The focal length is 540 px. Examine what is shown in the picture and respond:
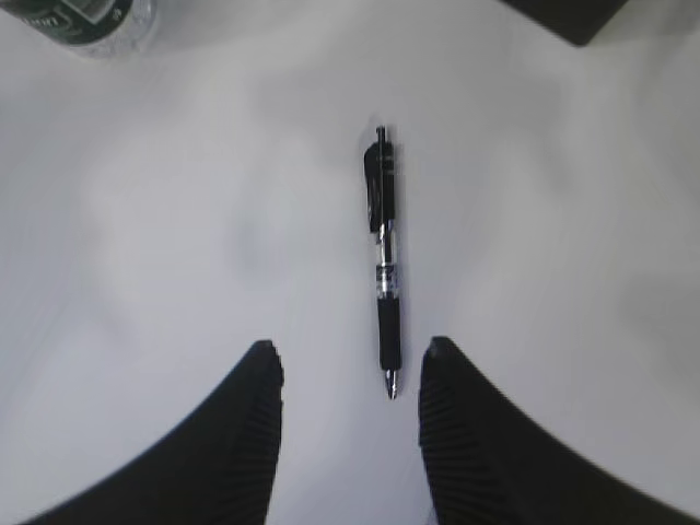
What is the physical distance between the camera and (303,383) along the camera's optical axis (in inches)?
11.66

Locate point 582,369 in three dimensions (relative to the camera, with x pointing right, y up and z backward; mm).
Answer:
(119, -66, -280)

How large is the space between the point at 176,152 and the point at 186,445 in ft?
0.850

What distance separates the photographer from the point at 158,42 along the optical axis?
1.029ft

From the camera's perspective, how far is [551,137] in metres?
0.286

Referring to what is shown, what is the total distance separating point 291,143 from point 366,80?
55 millimetres

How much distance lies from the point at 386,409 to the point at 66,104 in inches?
10.04

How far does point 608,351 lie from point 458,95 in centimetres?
15.6

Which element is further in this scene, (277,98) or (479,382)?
(277,98)

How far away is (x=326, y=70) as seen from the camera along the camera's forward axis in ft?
0.989

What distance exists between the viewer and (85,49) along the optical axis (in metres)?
0.293

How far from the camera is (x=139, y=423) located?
0.307 m

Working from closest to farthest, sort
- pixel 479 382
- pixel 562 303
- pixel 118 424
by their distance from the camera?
1. pixel 479 382
2. pixel 562 303
3. pixel 118 424

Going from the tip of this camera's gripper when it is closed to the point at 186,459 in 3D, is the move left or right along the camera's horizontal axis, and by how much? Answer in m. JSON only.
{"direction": "left", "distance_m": 0.021}

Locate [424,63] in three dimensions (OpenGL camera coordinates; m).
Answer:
(0.040, 0.097, -0.295)

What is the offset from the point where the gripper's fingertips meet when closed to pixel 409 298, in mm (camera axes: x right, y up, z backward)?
(32, -5, -170)

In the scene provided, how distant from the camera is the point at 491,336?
28.6cm

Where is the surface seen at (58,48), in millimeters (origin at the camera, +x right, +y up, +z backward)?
(-174, 114, -320)

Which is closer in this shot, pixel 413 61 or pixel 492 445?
pixel 492 445

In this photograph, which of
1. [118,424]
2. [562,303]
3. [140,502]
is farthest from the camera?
[118,424]

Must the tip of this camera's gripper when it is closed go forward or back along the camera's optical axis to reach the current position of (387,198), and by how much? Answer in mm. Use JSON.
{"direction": "forward", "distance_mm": 165}

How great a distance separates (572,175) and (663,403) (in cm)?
12.5

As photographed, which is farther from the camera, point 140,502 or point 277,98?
point 277,98

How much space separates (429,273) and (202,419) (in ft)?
0.714

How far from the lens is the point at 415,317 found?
290mm

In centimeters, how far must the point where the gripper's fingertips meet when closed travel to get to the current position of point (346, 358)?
17.7

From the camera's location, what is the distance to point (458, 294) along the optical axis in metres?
0.288
